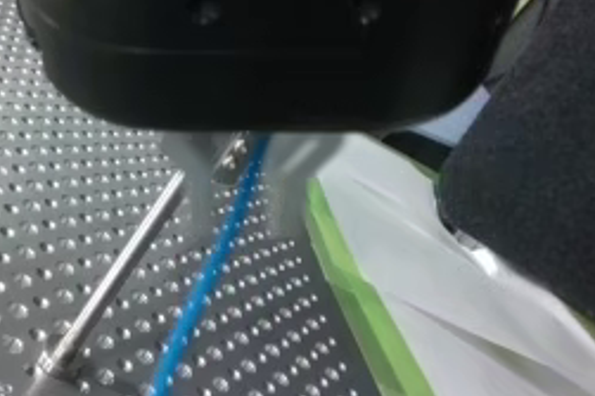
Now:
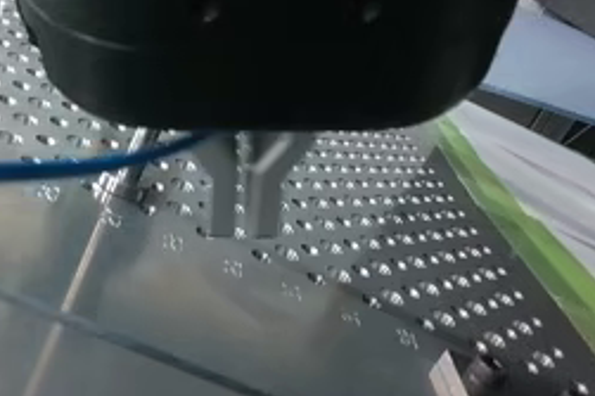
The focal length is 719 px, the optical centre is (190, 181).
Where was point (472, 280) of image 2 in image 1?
[321, 387]
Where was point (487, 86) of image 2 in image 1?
hidden
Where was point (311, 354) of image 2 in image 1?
out of view
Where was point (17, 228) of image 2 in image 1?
out of view
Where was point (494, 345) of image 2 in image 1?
out of view
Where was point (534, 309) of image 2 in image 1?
out of view
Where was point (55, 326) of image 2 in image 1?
out of view
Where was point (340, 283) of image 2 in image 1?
out of view
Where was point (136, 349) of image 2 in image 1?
out of view
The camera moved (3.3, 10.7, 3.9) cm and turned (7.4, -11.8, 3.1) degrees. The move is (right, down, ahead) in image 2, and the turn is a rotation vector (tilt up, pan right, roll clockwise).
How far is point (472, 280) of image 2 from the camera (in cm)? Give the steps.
In image 1: (321, 387)
Lens distortion: small
With the camera's turn undone = (321, 387) rotated by (-7.4, 11.8, -3.1) degrees = (509, 497)
Disparity in y = 497 - 280 = 217 px
Pixels from centre = 497 - 181 = 316 px
Depth = (focal length * move down - pixels from centre * move ahead) / disparity = (719 * 10.7 - 316 * 3.9) / 217 = (7693.3 - 1232.4) / 217 = 6460.9 / 217 = 29.8 cm
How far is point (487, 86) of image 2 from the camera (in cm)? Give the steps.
In image 1: hidden, so can't triangulate
Depth by eye: about 87.0 cm
